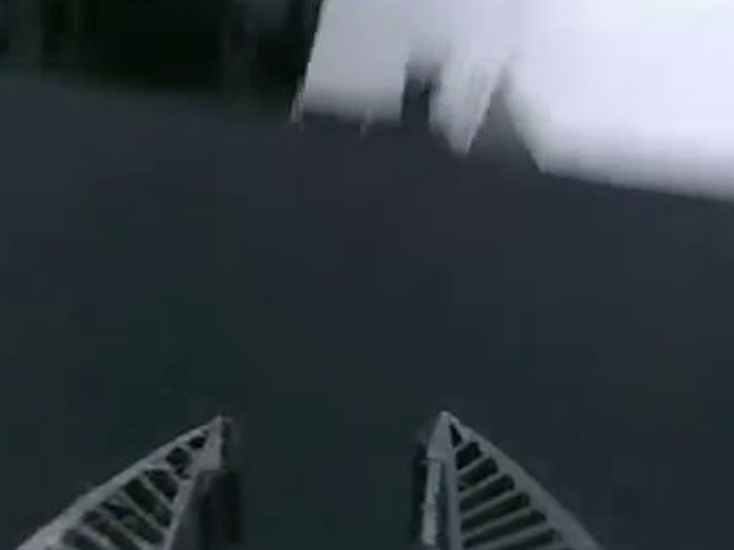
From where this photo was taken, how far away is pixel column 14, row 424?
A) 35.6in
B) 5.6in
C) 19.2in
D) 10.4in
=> D)
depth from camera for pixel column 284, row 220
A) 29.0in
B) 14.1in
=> B)
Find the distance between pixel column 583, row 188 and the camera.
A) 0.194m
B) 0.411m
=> B)
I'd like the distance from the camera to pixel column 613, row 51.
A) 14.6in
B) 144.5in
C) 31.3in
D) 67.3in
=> C)
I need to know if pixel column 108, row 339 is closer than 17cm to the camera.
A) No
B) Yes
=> A)
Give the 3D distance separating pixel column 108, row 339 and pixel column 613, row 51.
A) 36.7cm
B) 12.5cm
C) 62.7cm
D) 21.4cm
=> C)
